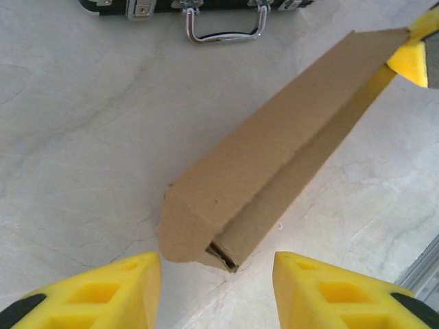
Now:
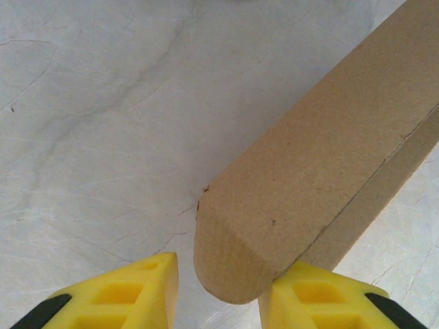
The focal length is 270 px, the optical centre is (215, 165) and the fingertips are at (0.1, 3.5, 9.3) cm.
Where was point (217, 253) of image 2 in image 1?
[177, 228]
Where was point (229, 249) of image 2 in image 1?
[186, 222]
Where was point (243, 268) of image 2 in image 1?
[195, 232]
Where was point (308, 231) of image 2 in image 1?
[236, 205]
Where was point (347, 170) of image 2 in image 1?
[261, 170]
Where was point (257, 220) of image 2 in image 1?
[205, 201]
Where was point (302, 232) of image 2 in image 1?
[233, 206]
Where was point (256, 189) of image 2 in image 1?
[205, 183]
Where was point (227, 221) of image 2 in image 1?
[185, 203]
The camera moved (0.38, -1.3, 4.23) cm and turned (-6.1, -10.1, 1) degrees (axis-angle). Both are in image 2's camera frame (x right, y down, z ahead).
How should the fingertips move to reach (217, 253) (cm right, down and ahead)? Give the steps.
In image 1: (177, 228)
Lens distortion: small
With the camera's turn undone = (177, 228) rotated by (6.1, 10.1, -1) degrees = (226, 198)
Parallax in y = 198 - 253 = -55 px
Pixels from centre = 198 - 165 = 33 px
Depth = (focal length * move down - pixels from centre * move ahead) / parallax = (270 * (-1.3) - 33 * 4.23) / (-55) = (-351 - 139.59) / (-55) = -490.59 / (-55) = 8.9 cm
Right of the camera = (x - centre x) * depth / focal length = (217 - 215) * 8.9 / 270 = 0.1 cm
Down from the camera = (y - centre y) * depth / focal length = (253 - 165) * 8.9 / 270 = 2.9 cm
From the fingertips = (right, down, depth) - fingertips = (0.1, 2.9, 8.9) - (0.1, 3.5, 9.3) = (0.0, -0.6, -0.4) cm
Between the fingers? yes
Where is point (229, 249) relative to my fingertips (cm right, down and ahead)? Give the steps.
In image 1: (186, 222)
Lens distortion: small
With the camera's turn undone = (186, 222) rotated by (6.1, 10.1, -1) degrees = (235, 192)
Parallax in y = 192 - 249 = -57 px
Pixels from centre = 192 - 165 = 27 px
Depth = (focal length * move down - pixels from centre * move ahead) / parallax = (270 * (-1.3) - 27 * 4.23) / (-57) = (-351 - 114.21) / (-57) = -465.21 / (-57) = 8.2 cm
Right of the camera = (x - centre x) * depth / focal length = (229 - 215) * 8.2 / 270 = 0.4 cm
Down from the camera = (y - centre y) * depth / focal length = (249 - 165) * 8.2 / 270 = 2.6 cm
From the fingertips = (right, down, depth) - fingertips = (0.4, 2.6, 8.2) - (0.1, 3.5, 9.3) = (0.3, -0.9, -1.1) cm
Between the fingers? maybe
